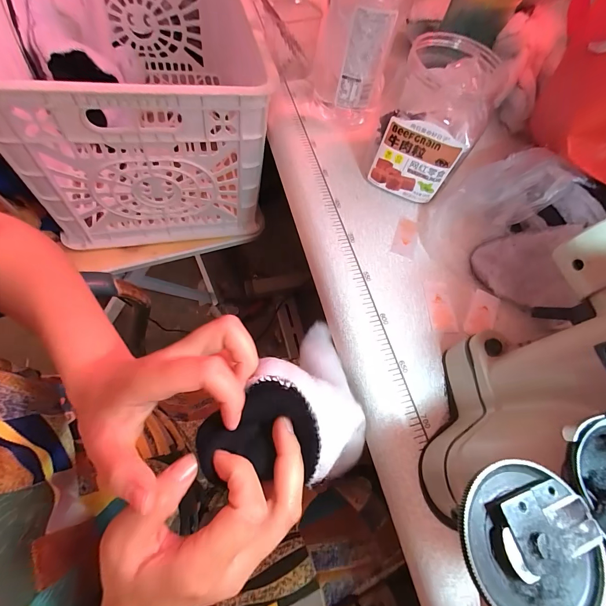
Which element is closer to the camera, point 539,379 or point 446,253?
point 539,379

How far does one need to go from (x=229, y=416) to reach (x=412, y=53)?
38.1cm

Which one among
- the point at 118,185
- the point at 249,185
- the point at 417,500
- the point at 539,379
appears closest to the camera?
the point at 539,379

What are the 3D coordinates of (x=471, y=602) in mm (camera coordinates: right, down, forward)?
(123, 218, 235)

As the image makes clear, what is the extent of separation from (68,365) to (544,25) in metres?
0.716

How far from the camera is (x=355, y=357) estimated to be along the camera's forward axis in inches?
12.48

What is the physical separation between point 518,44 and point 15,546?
708mm

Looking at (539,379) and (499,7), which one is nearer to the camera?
(539,379)

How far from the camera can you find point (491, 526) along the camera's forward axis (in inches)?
5.17

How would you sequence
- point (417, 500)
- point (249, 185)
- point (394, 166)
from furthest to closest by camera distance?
1. point (249, 185)
2. point (394, 166)
3. point (417, 500)

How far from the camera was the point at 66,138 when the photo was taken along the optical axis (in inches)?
14.72

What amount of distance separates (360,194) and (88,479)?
0.411 m

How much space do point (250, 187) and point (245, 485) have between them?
45.2 centimetres

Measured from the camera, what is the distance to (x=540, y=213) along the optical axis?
342mm

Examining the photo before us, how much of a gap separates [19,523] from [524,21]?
728mm

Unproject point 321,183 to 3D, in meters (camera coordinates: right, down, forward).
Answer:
(0.023, -0.145, 0.392)

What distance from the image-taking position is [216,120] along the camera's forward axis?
0.394 m

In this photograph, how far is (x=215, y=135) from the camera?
1.357 feet

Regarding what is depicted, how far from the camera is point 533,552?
0.402 feet

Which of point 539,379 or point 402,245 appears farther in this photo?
point 402,245

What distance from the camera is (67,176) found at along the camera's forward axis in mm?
420

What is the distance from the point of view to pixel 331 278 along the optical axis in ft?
1.141

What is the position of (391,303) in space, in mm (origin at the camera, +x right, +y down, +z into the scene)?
(92, 1, 335)
